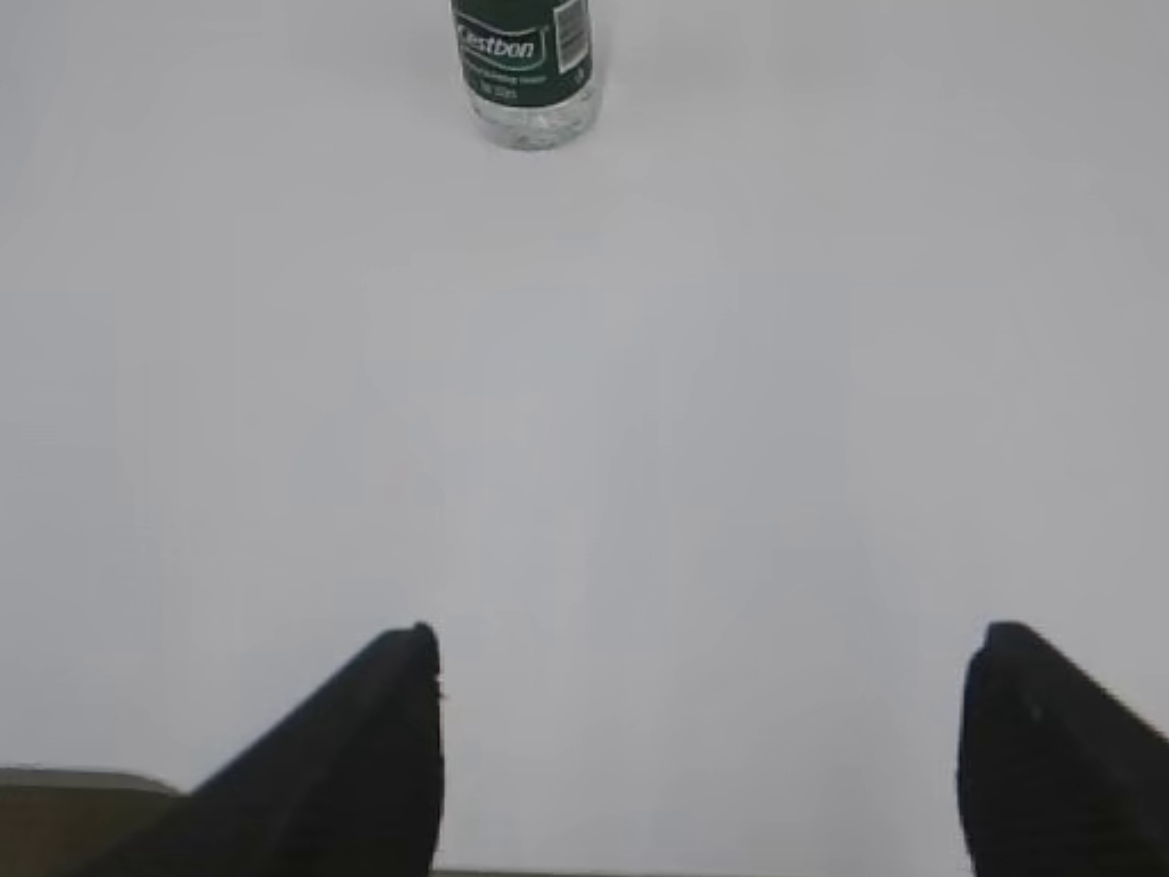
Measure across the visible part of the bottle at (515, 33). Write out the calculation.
Physical size ~ 5.4 cm
Edges: (460, 39), (589, 27)
Size in pixels = sqrt((589 - 460)**2 + (39 - 27)**2) = 130 px
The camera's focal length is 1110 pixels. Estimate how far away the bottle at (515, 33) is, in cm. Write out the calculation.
Depth = focal length * physical size / size in pixels = 1110 * 5.4 / 130 = 46.1 cm
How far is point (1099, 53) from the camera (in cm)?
55.2
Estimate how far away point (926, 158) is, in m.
0.506
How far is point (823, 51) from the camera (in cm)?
55.1
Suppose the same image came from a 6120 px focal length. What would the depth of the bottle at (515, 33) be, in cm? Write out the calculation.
Depth = focal length * physical size / size in pixels = 6120 * 5.4 / 130 = 254.2 cm
